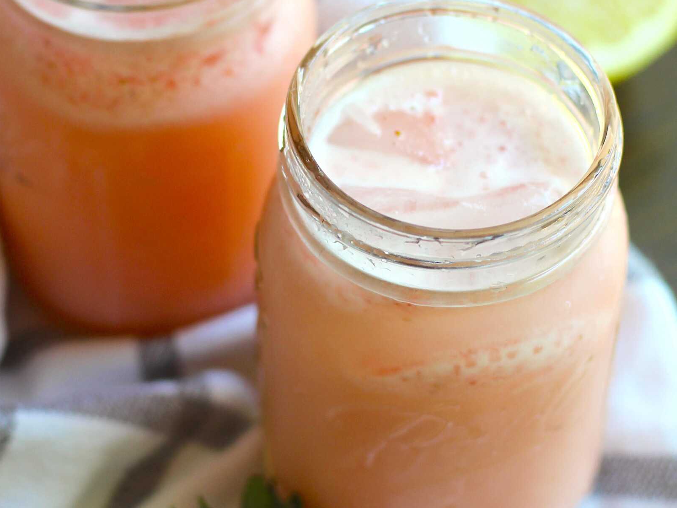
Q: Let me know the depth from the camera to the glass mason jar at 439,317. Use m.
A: 0.405 meters.
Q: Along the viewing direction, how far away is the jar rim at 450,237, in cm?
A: 38.4 centimeters.
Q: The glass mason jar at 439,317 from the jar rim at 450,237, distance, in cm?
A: 2.6 centimeters.
